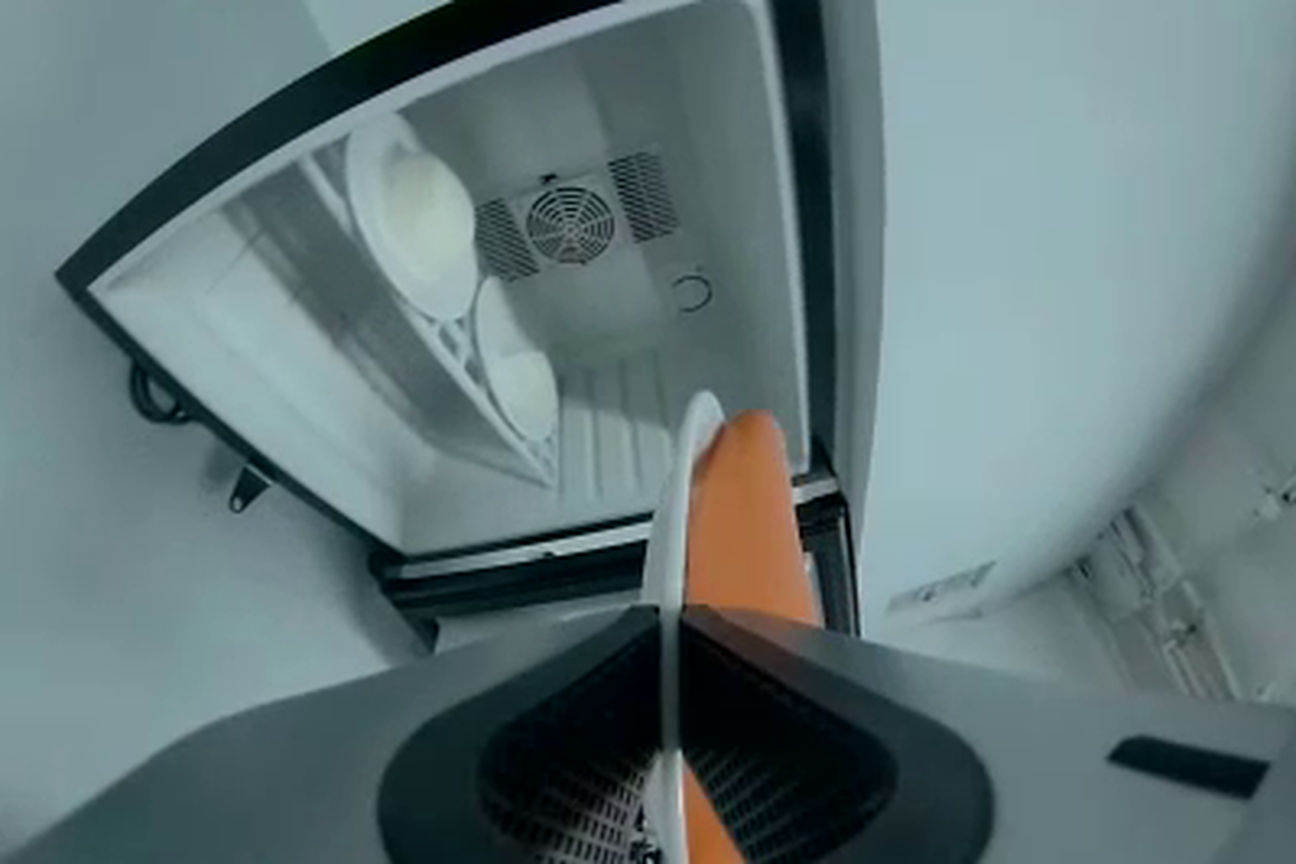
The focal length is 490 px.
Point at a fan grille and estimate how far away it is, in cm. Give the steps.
Location: (573, 225)
Edge pixels: (527, 224), (612, 224)
Span in the image = 612 − 527 = 85 px
True span ≈ 7.9 cm
Depth = focal length × true span / span in the image = 490 × 7.9 / 85 = 45.5 cm
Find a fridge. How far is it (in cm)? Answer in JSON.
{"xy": [449, 280], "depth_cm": 32.8}
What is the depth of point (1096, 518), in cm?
187.7
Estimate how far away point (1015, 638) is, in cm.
233.2
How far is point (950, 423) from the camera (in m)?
1.108
